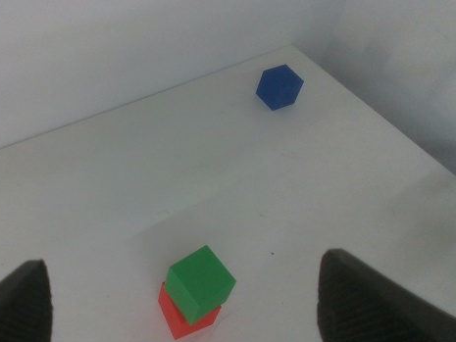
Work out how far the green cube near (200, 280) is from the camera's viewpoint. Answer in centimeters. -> Around 43.5 centimetres
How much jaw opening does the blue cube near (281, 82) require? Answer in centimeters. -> Around 7.5 centimetres
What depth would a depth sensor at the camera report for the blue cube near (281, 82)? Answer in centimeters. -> Around 77.2 centimetres
